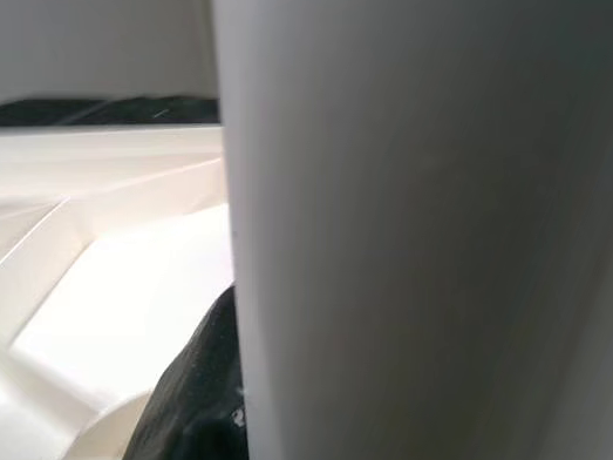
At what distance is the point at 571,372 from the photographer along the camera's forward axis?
63 mm

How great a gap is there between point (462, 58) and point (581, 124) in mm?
15

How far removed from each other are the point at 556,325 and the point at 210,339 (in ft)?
0.15

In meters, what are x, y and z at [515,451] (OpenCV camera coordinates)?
(0.030, 0.032, 0.067)

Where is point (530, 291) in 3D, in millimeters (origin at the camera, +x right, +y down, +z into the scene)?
(28, 8, 57)

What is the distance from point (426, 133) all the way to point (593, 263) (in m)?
0.03

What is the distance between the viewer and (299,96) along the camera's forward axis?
0.181 ft

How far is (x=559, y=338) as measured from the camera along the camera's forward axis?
0.06m

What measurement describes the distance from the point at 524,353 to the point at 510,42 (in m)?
0.04

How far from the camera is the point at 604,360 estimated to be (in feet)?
0.21

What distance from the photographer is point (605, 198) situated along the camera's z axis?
0.05 meters

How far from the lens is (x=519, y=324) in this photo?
5.9 cm

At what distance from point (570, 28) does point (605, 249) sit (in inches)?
1.05

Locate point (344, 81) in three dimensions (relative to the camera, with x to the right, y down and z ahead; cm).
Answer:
(0.4, -1.7, 5.4)

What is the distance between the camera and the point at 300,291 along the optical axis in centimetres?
6.4

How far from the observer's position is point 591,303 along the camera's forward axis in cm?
5.9

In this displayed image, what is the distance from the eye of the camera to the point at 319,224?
60 mm
